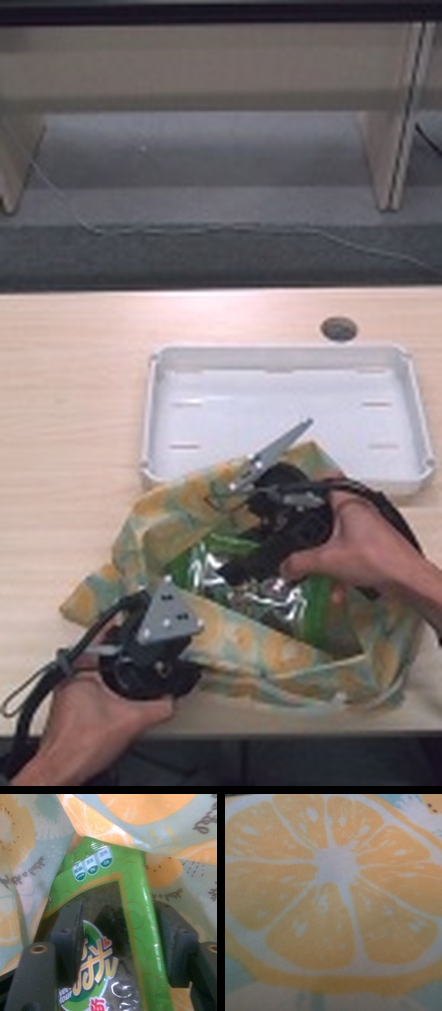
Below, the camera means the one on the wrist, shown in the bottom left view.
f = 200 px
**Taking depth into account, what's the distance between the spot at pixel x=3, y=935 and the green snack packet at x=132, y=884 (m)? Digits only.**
0.077

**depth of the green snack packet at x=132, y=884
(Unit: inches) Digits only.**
3.5

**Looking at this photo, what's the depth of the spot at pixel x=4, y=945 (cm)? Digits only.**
10.7

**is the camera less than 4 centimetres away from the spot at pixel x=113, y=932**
no

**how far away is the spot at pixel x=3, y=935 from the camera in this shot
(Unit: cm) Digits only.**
10.8

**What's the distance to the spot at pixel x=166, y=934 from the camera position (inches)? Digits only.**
3.2

